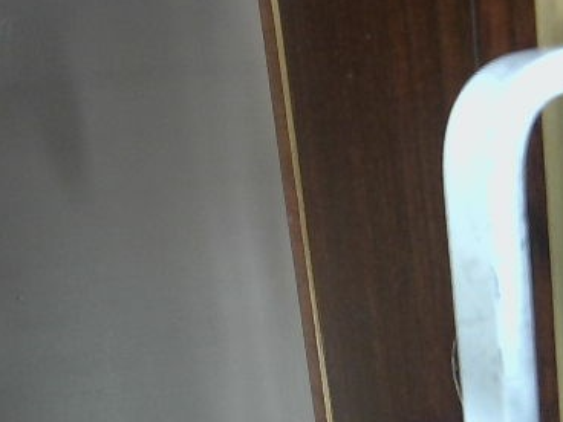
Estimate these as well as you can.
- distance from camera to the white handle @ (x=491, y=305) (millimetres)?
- 123 mm
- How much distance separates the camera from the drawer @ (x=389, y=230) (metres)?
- 0.216 m
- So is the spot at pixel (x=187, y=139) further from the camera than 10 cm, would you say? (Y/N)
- Y
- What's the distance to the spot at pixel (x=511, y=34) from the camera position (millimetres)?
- 154 mm
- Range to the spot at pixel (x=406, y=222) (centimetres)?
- 20.7 cm
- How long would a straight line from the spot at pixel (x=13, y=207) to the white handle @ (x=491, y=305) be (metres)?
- 0.170 m
